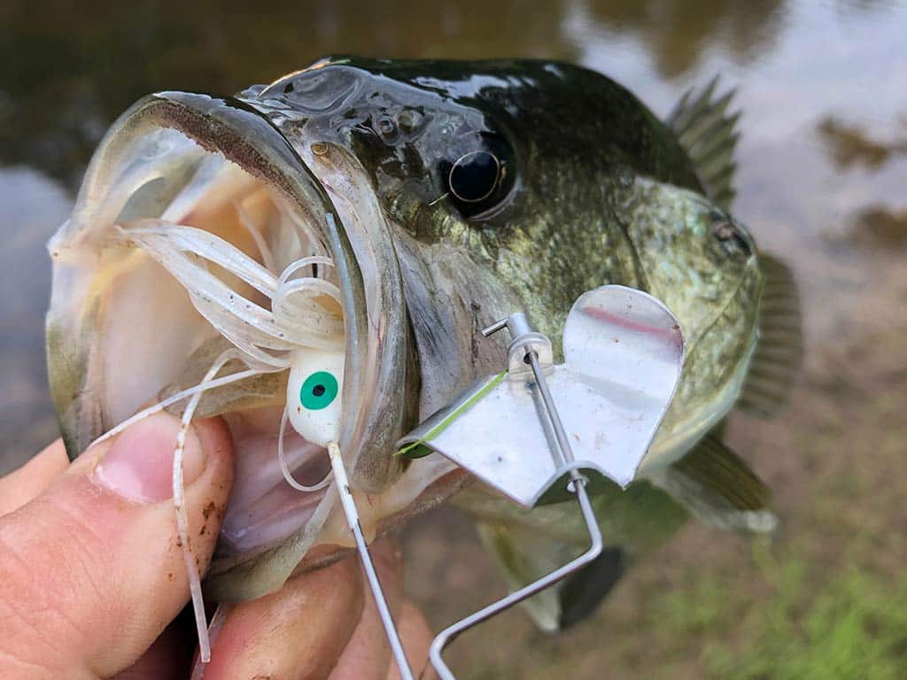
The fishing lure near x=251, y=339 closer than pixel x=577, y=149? yes
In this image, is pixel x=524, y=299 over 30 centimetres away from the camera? no
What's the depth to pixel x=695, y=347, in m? I'd say 0.227 metres.
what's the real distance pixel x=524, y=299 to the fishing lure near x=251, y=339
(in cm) My estimate is 5.2 centimetres.
